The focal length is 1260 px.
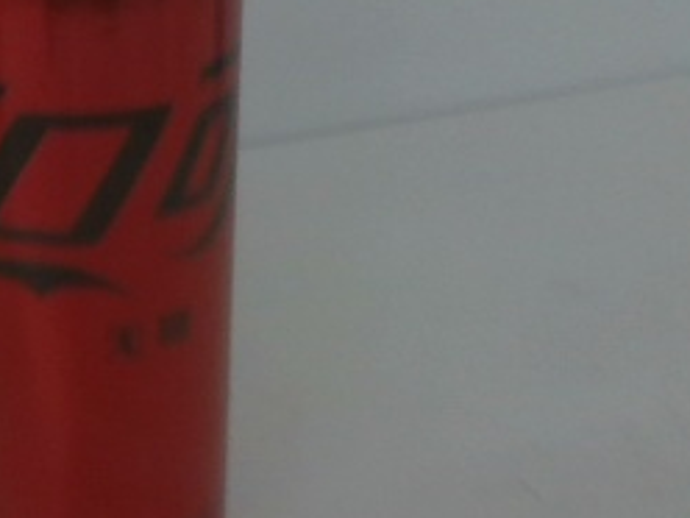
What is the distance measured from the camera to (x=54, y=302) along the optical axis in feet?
0.648

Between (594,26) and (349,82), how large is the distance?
119 mm

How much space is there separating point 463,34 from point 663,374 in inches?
7.94

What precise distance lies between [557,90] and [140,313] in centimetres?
39.5

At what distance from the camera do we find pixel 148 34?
0.182 meters

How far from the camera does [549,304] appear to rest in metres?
0.409

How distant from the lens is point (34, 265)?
19.4 cm

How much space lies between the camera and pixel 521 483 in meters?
0.324

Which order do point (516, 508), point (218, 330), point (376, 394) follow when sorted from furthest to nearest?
1. point (376, 394)
2. point (516, 508)
3. point (218, 330)

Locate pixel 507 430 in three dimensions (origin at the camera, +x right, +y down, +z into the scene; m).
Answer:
(0.043, 0.046, 0.345)

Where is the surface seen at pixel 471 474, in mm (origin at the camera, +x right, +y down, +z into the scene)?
(32, 55, 325)

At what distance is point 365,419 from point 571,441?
5.4 centimetres

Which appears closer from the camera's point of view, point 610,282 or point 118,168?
point 118,168

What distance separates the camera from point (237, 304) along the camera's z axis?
1.283 feet

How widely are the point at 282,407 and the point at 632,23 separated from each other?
0.305 meters

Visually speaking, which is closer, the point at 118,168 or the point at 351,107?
the point at 118,168

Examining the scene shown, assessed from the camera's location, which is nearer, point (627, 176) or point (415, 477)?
point (415, 477)

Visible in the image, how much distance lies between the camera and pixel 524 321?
397mm

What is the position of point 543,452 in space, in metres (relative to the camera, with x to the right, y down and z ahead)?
(0.052, 0.051, 0.337)

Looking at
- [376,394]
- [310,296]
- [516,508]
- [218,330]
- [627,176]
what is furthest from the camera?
[627,176]

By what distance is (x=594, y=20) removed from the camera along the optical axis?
0.560 meters

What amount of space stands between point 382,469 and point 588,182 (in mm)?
203

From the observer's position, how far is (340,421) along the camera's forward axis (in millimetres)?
341
